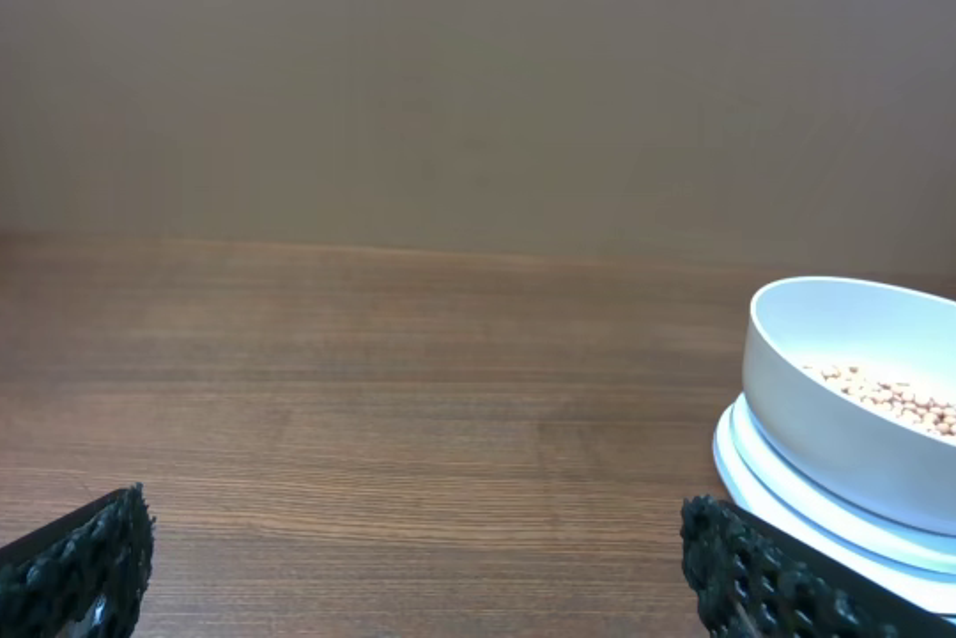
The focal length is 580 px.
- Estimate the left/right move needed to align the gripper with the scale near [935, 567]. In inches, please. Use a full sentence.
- With respect to the gripper tips, the lateral displacement of the scale near [935, 567] is 9.1 in to the right.
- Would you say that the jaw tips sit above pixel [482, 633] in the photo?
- Yes.
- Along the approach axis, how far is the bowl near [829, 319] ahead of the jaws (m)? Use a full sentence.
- Along the tool axis, the bowl near [829, 319] sits beyond the tool tip by 0.256 m.
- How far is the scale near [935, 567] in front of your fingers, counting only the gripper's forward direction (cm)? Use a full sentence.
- The approach-axis offset between the TCP and the scale near [935, 567] is 11.4 cm.
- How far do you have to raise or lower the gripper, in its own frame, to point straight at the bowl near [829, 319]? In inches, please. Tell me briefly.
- The gripper should go 3.4 in down.
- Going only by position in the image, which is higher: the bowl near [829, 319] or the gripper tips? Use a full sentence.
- In the image, the bowl near [829, 319] appears higher than the gripper tips.
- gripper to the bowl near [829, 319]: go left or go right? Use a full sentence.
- In this image, the bowl near [829, 319] sits on the gripper's right.
